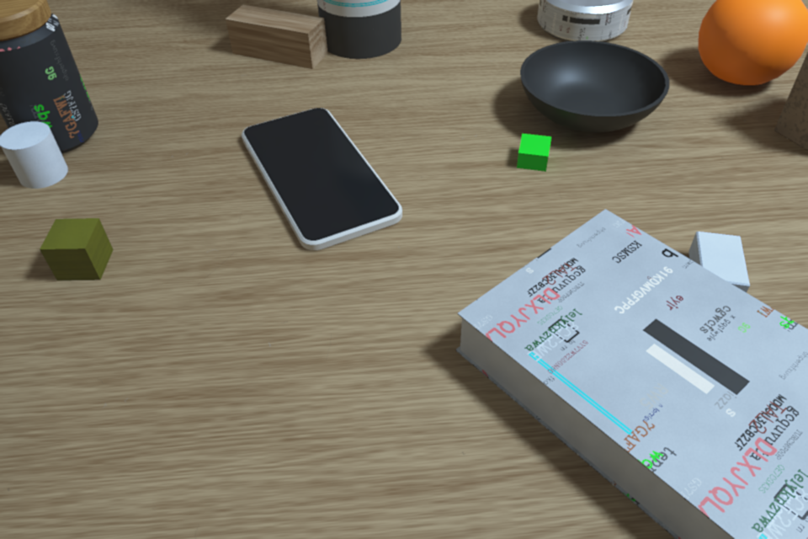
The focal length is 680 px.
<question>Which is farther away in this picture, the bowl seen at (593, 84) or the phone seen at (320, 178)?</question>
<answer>bowl</answer>
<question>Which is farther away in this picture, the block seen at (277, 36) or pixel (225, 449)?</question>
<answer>block seen at (277, 36)</answer>
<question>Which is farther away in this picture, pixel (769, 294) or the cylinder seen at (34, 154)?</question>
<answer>cylinder seen at (34, 154)</answer>
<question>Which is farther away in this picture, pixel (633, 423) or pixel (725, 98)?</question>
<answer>pixel (725, 98)</answer>
